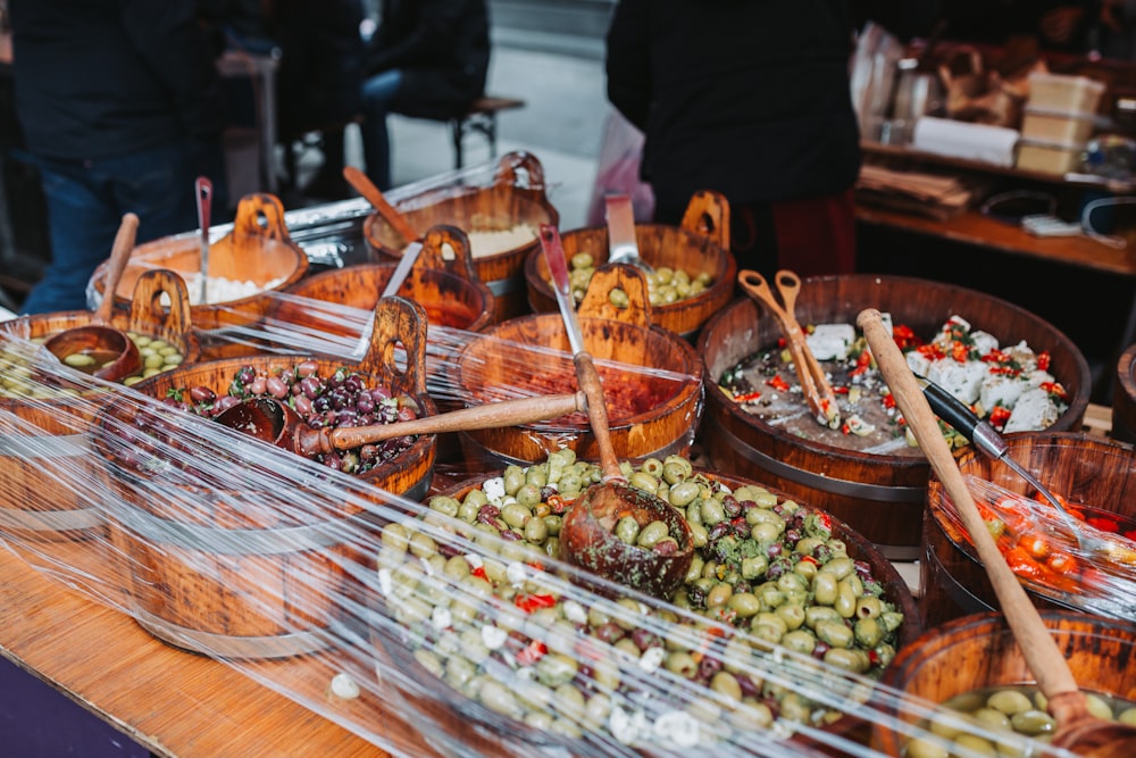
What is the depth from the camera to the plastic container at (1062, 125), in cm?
455.9
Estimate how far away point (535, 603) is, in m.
1.430
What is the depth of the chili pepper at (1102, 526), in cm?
173.4
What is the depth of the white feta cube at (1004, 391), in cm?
228.5
